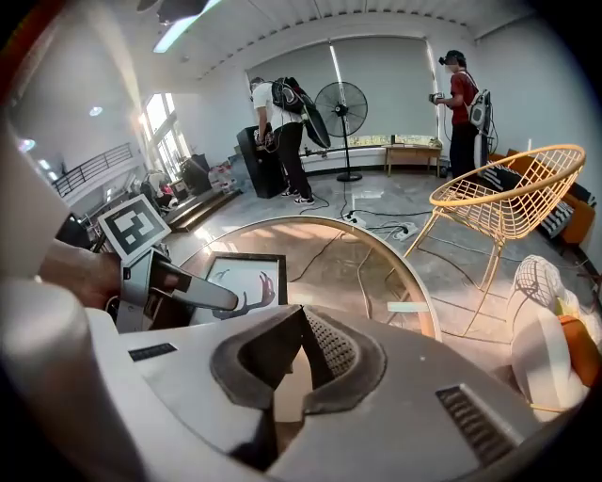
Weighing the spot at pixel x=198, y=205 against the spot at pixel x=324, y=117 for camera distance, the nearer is the spot at pixel x=324, y=117.
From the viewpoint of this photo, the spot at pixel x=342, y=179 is 7.0 feet away.
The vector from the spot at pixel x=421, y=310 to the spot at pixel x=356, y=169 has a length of 9.3 feet.
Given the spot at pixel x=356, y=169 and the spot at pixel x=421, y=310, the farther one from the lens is the spot at pixel x=356, y=169.
